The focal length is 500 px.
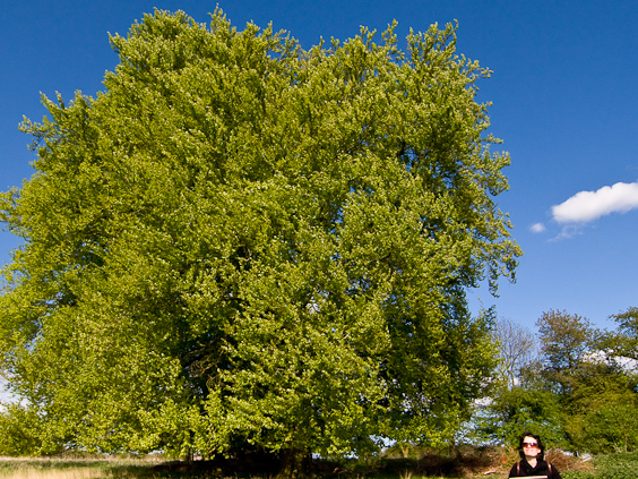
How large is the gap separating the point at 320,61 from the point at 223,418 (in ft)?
49.5

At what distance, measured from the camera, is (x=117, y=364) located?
529 inches

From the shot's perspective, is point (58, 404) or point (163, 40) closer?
point (58, 404)

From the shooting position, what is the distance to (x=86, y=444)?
1306 centimetres

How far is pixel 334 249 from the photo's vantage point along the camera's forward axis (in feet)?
45.3

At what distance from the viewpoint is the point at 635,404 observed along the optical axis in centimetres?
3153

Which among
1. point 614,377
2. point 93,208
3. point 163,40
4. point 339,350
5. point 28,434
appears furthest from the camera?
point 614,377

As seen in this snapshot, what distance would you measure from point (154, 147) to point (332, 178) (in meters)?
6.62

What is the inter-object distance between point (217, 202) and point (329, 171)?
3.63 meters

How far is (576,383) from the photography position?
36691mm

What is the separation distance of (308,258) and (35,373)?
1019 cm

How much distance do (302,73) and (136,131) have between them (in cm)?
675

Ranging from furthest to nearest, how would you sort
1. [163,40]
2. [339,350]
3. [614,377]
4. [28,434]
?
[614,377] > [163,40] > [28,434] > [339,350]

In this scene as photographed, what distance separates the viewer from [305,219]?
1460 cm

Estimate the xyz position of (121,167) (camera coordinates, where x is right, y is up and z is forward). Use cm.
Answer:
(-677, 249, 1687)

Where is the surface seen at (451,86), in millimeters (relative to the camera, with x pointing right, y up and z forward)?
(4188, 4853, 16765)

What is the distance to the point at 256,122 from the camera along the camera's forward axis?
1768cm

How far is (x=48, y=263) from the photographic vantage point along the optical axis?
17676mm

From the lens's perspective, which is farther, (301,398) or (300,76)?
(300,76)

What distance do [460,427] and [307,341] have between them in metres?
7.61

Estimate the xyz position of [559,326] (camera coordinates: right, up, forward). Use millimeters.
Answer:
(19255, -7067, 42316)

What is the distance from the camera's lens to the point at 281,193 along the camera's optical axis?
14.3 meters

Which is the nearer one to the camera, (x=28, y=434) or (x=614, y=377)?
(x=28, y=434)
